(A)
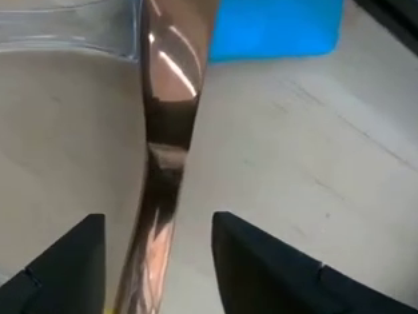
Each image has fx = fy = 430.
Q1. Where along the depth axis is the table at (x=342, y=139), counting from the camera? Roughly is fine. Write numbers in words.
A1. fifteen centimetres

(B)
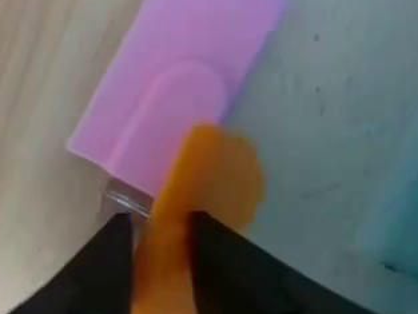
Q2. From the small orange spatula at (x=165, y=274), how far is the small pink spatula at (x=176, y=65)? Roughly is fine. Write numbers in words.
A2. five centimetres

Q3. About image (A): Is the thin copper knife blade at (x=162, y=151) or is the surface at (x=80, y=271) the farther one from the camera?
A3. the thin copper knife blade at (x=162, y=151)

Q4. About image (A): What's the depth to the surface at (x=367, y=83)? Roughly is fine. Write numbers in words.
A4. fifteen centimetres

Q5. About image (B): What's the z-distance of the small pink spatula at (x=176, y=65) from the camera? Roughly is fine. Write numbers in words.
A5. nine centimetres

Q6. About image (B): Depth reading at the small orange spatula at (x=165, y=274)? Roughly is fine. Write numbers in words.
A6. ten centimetres

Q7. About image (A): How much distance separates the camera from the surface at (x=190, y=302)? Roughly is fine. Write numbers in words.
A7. fifteen centimetres

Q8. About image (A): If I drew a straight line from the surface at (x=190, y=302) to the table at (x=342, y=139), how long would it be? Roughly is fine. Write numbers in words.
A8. seven centimetres

